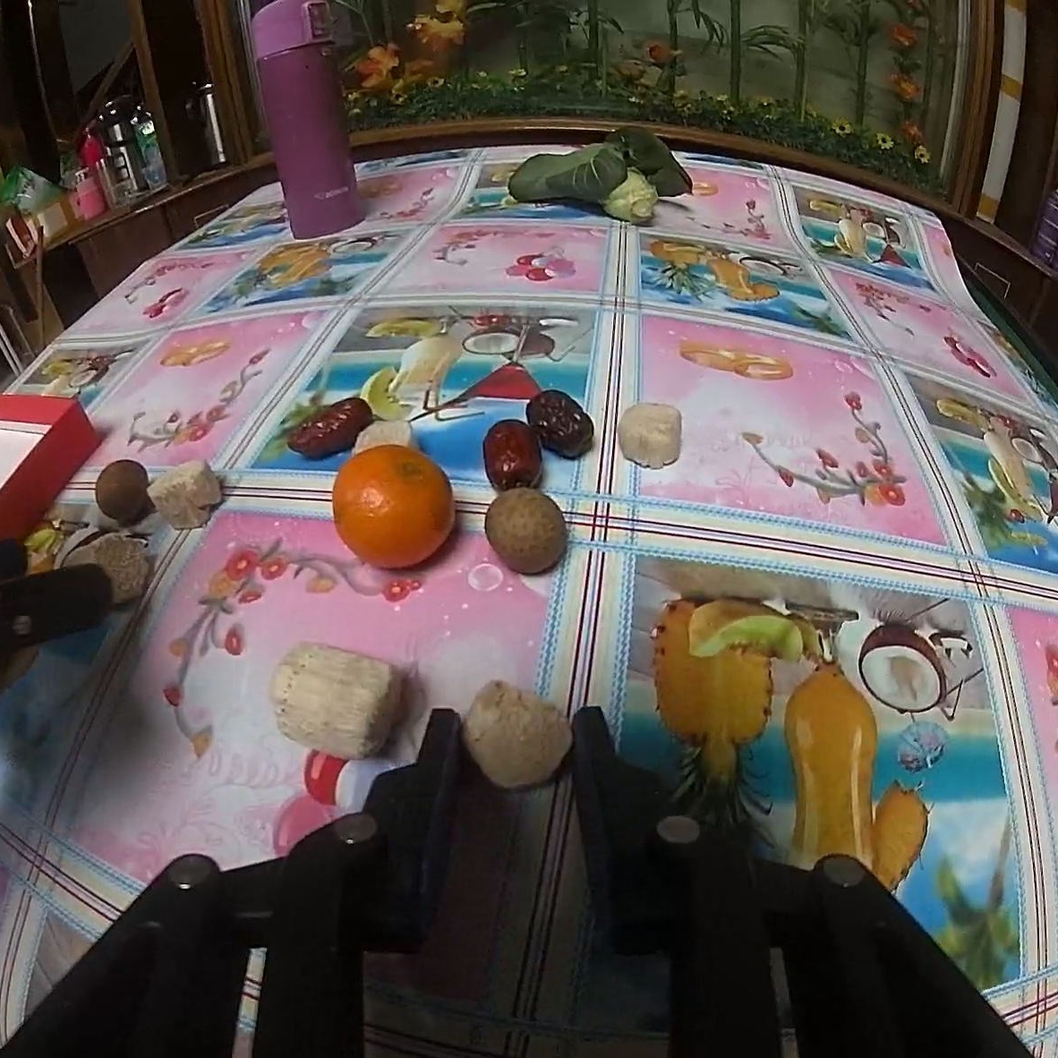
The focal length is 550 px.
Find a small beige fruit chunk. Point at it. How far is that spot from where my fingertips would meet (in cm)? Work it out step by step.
Where the fingertips would meet: pixel (516, 742), depth ~ 12.9 cm
Small beige fruit chunk: pixel (518, 732), depth ~ 11.5 cm
Ahead = object depth - fingertip depth = 11.5 - 12.9 = -1.4 cm
Right of the fingertips ~ 0.0 cm
Down from the fingertips ~ -0.6 cm
Straight-line distance = sqrt(ahead**2 + right**2 + down**2) = sqrt((-1.4)**2 + 0.0**2 + (-0.6)**2) = 1.5 cm
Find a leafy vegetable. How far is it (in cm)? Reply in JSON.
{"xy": [598, 175], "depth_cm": 31.7}
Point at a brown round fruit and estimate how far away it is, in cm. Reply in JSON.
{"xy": [524, 531], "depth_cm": 14.3}
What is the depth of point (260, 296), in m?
0.29
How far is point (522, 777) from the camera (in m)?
0.12
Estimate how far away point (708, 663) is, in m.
0.14
